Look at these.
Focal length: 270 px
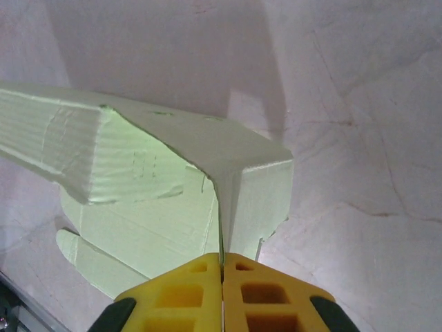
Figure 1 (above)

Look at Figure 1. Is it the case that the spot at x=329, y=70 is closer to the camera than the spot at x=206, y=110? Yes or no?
Yes

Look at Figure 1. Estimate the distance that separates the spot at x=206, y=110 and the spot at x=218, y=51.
About 1.6 inches

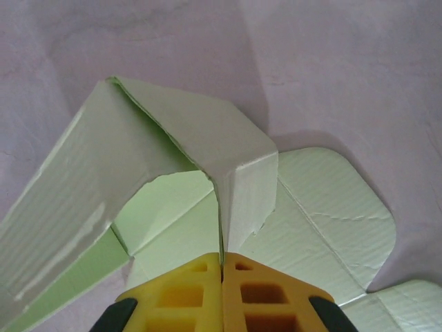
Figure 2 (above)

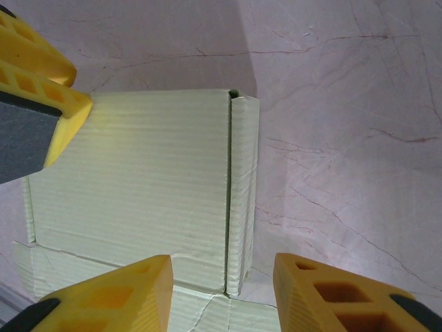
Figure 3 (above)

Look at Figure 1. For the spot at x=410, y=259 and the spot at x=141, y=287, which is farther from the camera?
The spot at x=410, y=259

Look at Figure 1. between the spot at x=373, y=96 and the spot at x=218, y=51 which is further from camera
The spot at x=218, y=51

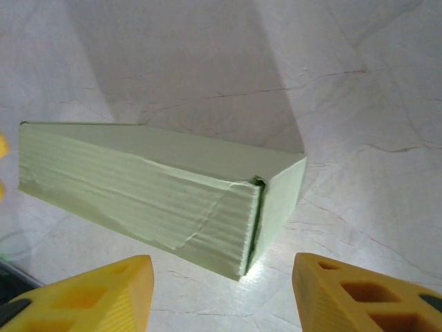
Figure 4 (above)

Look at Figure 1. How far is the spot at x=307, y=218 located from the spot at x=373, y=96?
About 3.1 inches

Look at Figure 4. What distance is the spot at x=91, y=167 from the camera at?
About 5.2 inches

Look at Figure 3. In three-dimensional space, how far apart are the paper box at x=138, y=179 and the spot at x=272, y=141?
About 3.1 inches

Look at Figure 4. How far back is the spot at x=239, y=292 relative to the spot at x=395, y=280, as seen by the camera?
About 6.1 inches

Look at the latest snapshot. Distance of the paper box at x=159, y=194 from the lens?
About 4.5 inches

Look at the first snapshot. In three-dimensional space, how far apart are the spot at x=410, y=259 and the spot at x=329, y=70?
About 4.5 inches

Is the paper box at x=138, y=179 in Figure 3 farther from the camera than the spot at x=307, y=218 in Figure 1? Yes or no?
No

